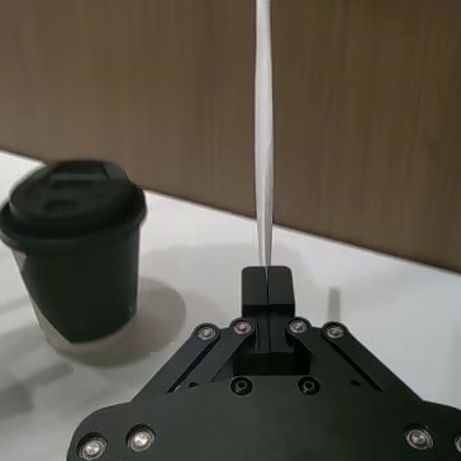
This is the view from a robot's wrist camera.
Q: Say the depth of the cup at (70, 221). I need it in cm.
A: 27.5 cm
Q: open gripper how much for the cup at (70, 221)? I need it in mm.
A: 74 mm
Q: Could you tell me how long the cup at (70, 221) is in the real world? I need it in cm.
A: 11.4 cm
